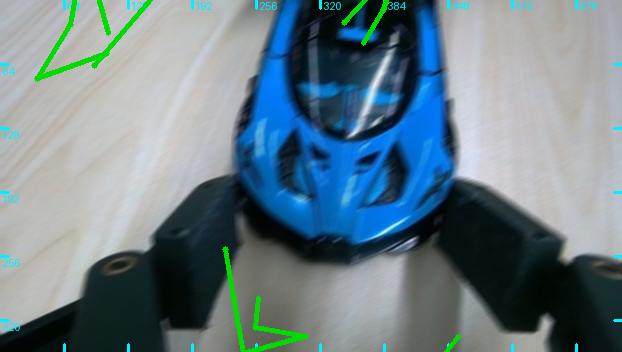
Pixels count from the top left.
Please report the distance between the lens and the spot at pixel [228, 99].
about 13.2 centimetres
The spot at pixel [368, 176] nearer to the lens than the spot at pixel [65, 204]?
yes
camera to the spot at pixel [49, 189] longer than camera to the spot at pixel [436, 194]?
yes
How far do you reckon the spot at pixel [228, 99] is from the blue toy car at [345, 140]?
about 6.9 centimetres
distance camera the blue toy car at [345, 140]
about 8.4 centimetres
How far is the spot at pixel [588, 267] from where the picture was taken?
about 5.7 centimetres
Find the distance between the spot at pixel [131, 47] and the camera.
about 14.6 centimetres
